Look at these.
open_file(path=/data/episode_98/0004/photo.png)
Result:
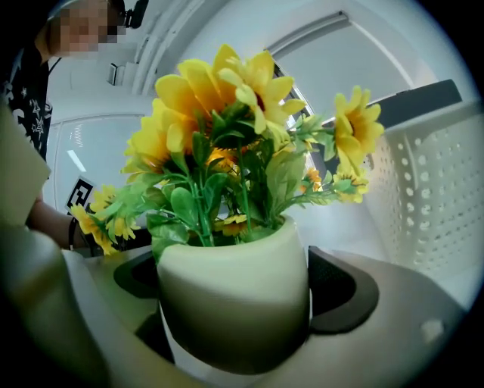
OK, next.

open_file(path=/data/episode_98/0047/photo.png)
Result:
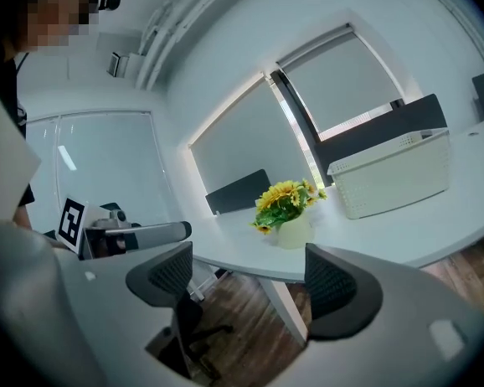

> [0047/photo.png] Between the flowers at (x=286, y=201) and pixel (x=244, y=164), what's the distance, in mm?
878 millimeters
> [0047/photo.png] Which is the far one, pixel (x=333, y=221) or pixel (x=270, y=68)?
pixel (x=270, y=68)
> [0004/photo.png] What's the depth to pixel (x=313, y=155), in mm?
599 millimeters
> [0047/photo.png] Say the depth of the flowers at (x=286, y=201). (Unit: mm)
302 millimeters
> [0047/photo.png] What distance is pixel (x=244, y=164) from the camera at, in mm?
1128 millimeters
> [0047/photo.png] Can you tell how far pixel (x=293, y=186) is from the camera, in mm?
313 millimeters
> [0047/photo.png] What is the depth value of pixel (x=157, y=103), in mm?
1355 millimeters
